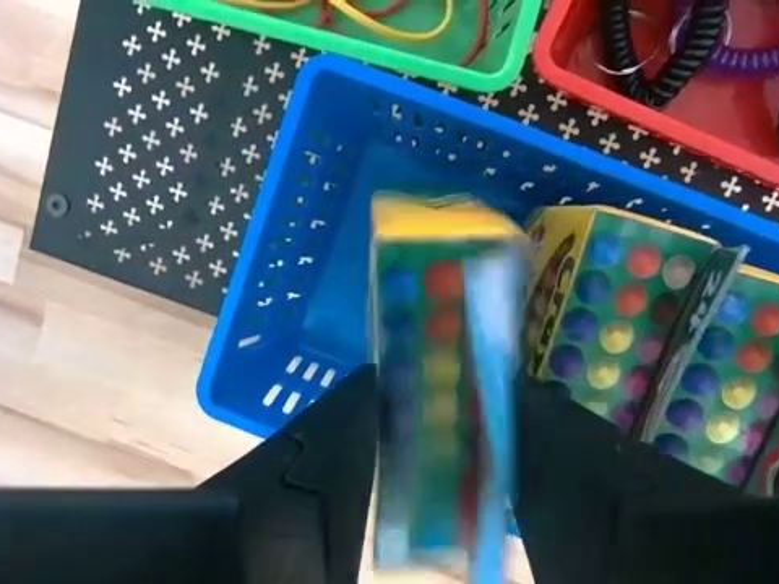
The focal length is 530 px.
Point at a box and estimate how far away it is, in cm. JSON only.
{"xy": [448, 253], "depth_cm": 9.4}
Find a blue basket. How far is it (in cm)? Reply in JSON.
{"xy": [375, 135], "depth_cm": 19.0}
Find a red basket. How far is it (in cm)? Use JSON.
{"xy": [718, 119], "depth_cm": 18.6}
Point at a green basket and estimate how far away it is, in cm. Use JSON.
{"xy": [393, 54], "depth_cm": 14.0}
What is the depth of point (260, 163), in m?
0.204
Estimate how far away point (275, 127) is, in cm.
20.1
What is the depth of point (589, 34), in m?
0.185
